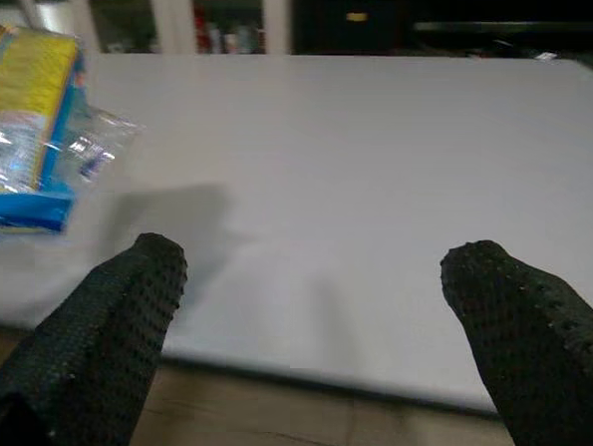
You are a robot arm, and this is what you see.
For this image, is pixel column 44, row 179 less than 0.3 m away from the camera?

yep

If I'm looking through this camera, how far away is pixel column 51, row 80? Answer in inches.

7.5 in

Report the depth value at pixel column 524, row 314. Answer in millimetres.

73 mm

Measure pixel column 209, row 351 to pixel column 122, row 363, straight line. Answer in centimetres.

13.1 cm

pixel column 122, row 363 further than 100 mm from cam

nope

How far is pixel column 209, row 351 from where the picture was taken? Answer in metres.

0.193 m

